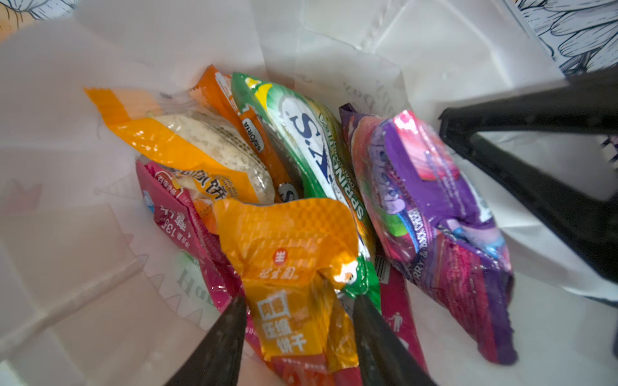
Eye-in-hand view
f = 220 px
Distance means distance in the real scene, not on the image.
Q: Quick check: how far is pixel <510, 173> from pixel <271, 84>?
A: 116 mm
Q: distance from pixel <253, 226> to pixel <532, 104>?
A: 113 mm
Q: Locate an orange packet with one point.
A: <287, 240>
